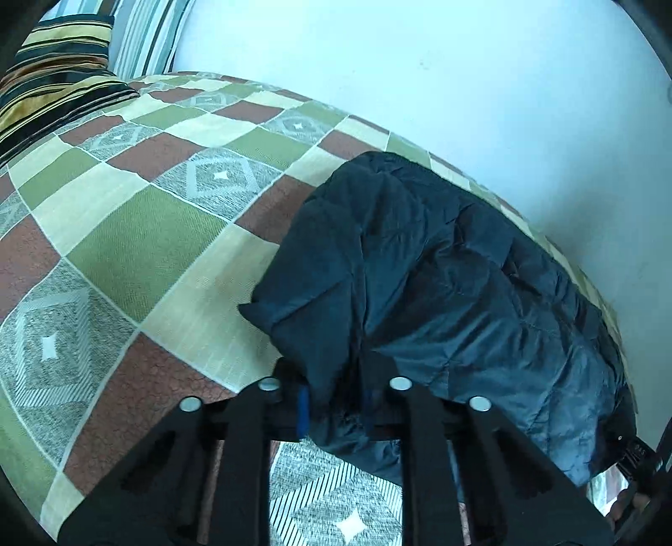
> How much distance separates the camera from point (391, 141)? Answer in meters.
0.475 meters
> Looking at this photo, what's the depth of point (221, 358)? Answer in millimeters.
122 millimeters
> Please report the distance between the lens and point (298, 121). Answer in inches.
15.2 inches
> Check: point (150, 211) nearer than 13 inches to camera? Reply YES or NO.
YES
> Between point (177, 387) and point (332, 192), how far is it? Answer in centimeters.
15.7 centimeters
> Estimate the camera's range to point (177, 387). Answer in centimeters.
10.2 centimeters
